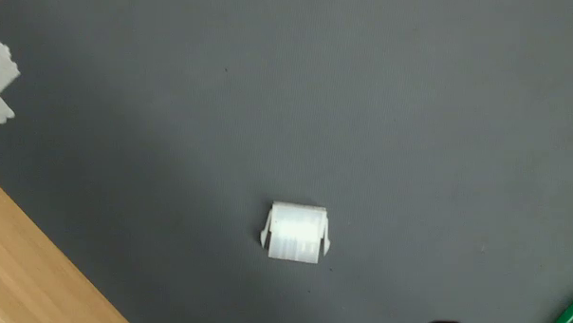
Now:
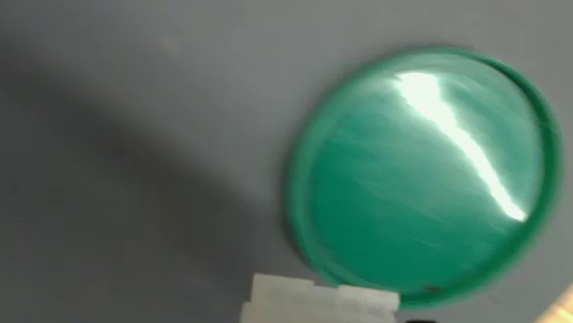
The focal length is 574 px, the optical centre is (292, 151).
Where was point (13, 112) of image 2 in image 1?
[383, 279]
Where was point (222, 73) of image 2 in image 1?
[510, 278]
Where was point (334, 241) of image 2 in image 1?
out of view
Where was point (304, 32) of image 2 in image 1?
[567, 261]
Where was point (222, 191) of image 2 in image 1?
out of view
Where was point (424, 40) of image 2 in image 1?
out of view
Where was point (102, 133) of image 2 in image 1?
[430, 301]
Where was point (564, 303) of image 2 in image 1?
out of view
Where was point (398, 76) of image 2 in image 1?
out of view
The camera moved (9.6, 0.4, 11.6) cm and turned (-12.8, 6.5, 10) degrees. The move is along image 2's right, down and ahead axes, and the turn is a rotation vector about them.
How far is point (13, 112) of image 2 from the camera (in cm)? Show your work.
Same point in image 1: (383, 279)
Lens distortion: small
With the camera's turn undone = (383, 279) rotated by (12.8, -6.5, -10) degrees = (325, 137)
Shift in x = 325 - 13 = 312 px
Pixels from centre = 325 - 292 = 33 px
Depth = (focal length · move right - pixels from centre · move ahead) / shift = (574 · 9.6 - 33 · 11.6) / 312 = (5510.4 - 382.8) / 312 = 5127.6 / 312 = 16.4 cm
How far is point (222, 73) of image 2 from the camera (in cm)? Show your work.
Same point in image 1: (510, 278)
Lens distortion: small
With the camera's turn undone = (510, 278) rotated by (12.8, -6.5, -10) degrees = (442, 114)
Shift in x = 442 - 222 = 220 px
Pixels from centre = 442 - 292 = 150 px
Depth = (focal length · move right - pixels from centre · move ahead) / shift = (574 · 9.6 - 150 · 11.6) / 220 = (5510.4 - 1740) / 220 = 3770.4 / 220 = 17.1 cm
